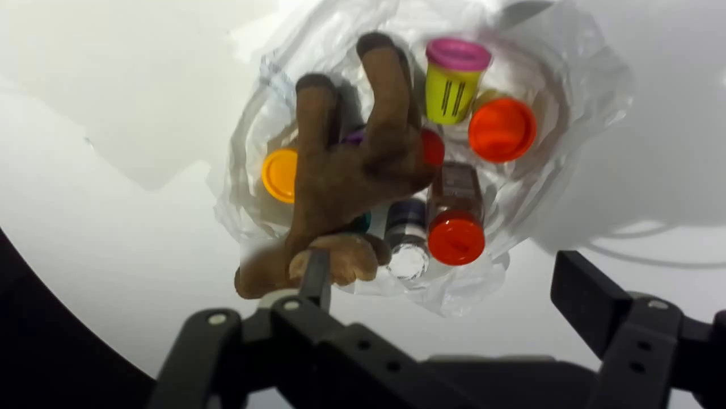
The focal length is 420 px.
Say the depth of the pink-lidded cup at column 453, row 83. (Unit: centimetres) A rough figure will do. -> 32 cm.
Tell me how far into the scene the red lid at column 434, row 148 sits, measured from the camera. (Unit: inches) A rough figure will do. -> 14 in.
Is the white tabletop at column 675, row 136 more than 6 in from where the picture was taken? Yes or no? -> Yes.
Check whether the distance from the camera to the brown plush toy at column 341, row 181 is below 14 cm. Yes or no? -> No.
